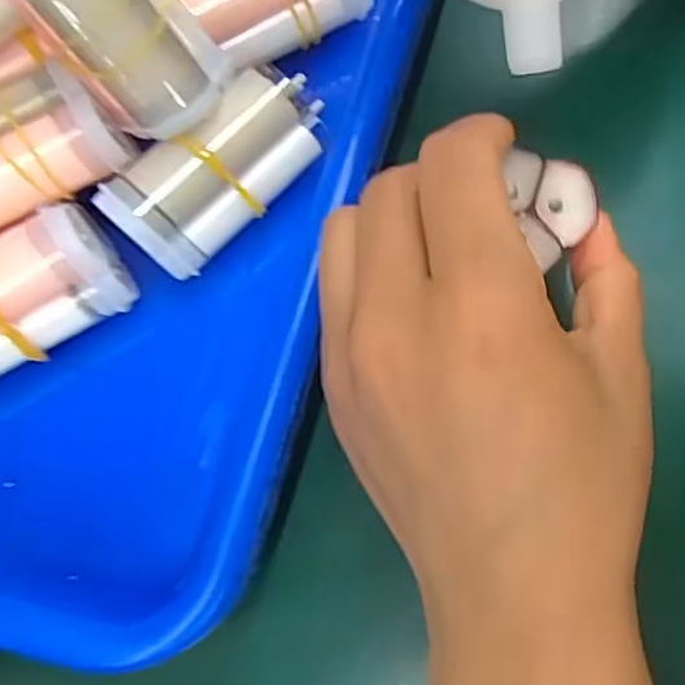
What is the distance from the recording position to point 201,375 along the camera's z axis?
0.818ft

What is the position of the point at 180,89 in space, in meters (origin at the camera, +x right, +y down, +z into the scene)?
(-0.040, -0.070, 0.209)

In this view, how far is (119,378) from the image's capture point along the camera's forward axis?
0.260 meters

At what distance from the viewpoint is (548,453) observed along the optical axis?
0.468 feet

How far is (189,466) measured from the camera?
23.7 cm

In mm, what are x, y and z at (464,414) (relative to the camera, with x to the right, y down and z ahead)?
(26, 14, 144)

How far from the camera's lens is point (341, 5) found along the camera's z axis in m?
0.242

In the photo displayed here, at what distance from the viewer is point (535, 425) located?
141 mm

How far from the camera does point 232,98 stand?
0.221m

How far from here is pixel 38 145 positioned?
0.220 meters

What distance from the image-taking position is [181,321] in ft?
0.845
